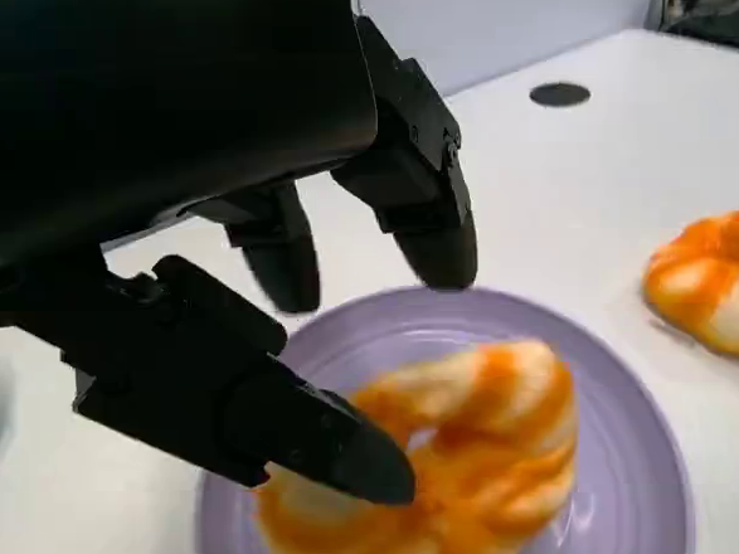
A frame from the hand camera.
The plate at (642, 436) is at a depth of 21 cm.
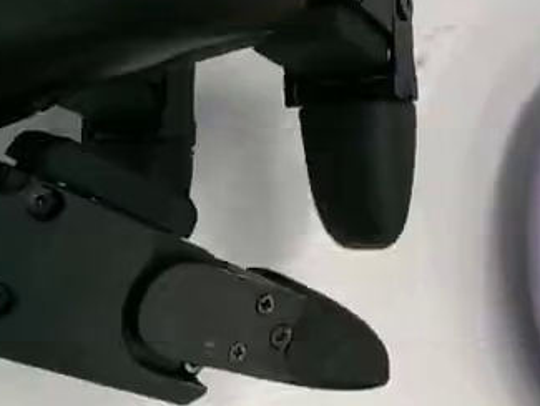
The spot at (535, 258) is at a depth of 22 cm.
